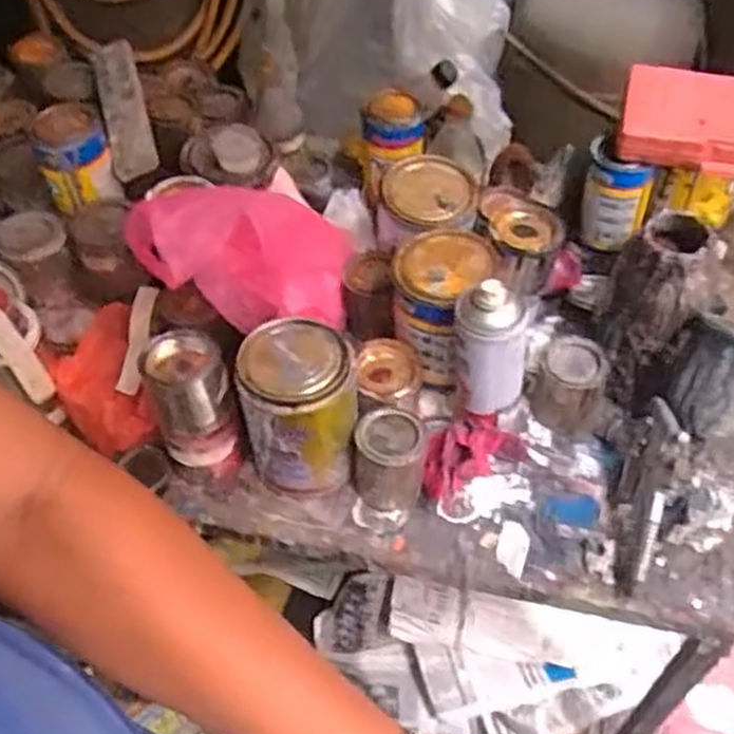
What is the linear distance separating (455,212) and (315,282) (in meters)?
0.166

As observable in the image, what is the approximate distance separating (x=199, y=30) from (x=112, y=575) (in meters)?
1.199

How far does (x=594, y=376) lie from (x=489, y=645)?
1.641 ft

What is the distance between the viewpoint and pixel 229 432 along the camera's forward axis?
78.9cm

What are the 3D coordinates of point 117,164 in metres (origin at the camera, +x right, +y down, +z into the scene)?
(-0.266, -0.216, 0.900)

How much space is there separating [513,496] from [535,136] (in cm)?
67.1

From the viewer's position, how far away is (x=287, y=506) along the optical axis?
79.9 centimetres

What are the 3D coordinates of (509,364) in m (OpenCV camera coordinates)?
(0.130, -0.002, 0.752)

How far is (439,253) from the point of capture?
82.7 centimetres

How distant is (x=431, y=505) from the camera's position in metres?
0.793

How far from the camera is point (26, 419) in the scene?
15.47 inches

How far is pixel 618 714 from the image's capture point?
1.087 m

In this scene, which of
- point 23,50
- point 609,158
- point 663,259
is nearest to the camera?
point 663,259

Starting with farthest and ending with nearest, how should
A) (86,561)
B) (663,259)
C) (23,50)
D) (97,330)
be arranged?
(23,50)
(97,330)
(663,259)
(86,561)

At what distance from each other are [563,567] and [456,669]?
16.70 inches

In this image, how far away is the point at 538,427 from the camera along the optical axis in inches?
33.41

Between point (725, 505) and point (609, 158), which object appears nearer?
point (725, 505)

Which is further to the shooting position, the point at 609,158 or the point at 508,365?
the point at 609,158

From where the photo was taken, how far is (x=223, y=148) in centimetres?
91.9

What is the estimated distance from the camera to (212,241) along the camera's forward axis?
0.748 meters

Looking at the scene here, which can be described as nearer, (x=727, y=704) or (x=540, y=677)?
(x=540, y=677)

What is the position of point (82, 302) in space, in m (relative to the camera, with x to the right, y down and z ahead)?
(-0.296, -0.067, 0.872)

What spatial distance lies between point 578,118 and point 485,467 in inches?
23.71
